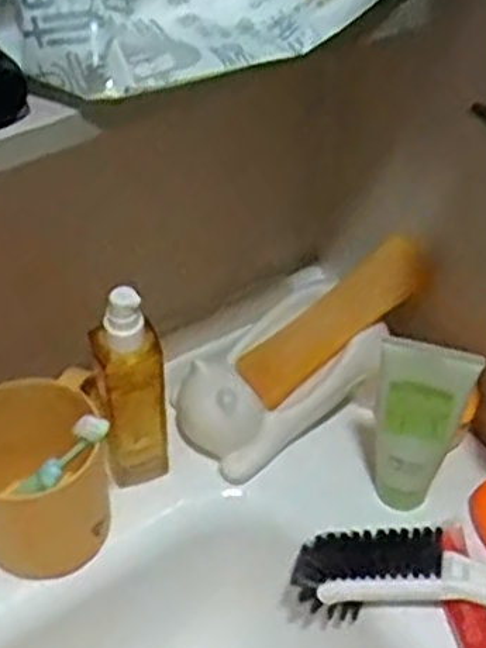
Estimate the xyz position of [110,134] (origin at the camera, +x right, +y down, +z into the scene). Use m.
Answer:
(-0.099, -0.142, 0.714)

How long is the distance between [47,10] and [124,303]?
0.200 meters

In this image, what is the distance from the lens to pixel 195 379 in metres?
0.629

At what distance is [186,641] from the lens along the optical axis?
0.653 metres

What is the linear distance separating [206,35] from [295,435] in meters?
0.299

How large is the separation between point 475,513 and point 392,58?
0.304 metres

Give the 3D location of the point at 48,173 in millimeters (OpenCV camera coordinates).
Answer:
(-149, -115, 734)

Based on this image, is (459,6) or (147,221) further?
(147,221)

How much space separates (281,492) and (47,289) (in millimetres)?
266

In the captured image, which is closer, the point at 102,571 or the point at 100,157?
the point at 102,571

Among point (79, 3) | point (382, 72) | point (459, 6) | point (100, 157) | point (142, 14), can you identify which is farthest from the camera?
point (100, 157)

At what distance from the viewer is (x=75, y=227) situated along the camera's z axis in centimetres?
75.1

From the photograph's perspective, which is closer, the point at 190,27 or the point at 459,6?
the point at 190,27

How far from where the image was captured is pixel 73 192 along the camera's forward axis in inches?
29.08

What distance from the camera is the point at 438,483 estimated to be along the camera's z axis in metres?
0.633

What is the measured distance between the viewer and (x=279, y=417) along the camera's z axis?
63.2 cm

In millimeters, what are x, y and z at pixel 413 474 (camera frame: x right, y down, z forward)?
(108, 95, 586)

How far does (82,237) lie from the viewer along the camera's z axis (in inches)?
29.73

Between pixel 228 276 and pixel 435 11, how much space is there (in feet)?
0.938

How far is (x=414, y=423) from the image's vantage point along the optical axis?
0.570m

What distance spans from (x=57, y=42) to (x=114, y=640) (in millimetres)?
437

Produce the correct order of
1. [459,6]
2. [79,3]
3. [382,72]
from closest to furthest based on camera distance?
1. [79,3]
2. [459,6]
3. [382,72]

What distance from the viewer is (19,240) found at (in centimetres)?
75.7
